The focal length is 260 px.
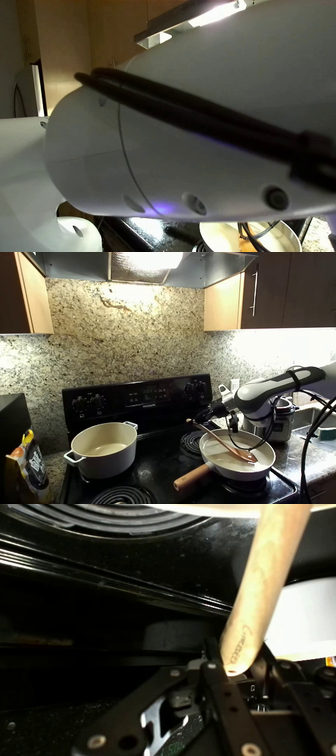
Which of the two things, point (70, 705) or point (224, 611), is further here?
point (224, 611)

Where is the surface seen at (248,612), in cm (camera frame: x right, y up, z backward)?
(4.5, 1.0, -13.9)

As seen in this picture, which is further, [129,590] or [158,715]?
[129,590]

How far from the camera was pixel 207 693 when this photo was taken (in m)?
0.105

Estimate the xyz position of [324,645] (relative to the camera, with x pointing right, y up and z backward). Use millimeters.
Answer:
(219, -21, -341)

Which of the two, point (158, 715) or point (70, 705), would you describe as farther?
point (70, 705)

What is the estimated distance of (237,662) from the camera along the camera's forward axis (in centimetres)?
15.0

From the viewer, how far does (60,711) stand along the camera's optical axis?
0.258 m

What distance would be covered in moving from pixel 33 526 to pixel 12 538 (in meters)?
0.030

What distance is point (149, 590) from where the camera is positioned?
14.79 inches

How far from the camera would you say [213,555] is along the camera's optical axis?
1.009 feet

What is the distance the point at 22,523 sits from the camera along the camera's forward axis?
0.745 feet

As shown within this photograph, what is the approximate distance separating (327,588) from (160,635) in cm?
26.1

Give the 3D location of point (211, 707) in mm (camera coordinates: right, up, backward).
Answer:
(16, -30, -96)

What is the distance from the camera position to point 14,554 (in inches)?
10.17

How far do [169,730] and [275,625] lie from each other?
1.066ft

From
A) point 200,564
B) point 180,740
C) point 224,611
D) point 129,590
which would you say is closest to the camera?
point 200,564

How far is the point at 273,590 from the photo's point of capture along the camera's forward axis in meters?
0.132

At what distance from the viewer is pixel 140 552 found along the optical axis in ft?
0.948

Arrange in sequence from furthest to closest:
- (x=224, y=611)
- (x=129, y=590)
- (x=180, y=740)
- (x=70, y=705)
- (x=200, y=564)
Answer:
(x=224, y=611) > (x=180, y=740) > (x=129, y=590) > (x=200, y=564) > (x=70, y=705)

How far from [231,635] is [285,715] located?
0.208ft

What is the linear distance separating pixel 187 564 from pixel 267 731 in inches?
10.58

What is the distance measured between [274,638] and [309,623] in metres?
0.054
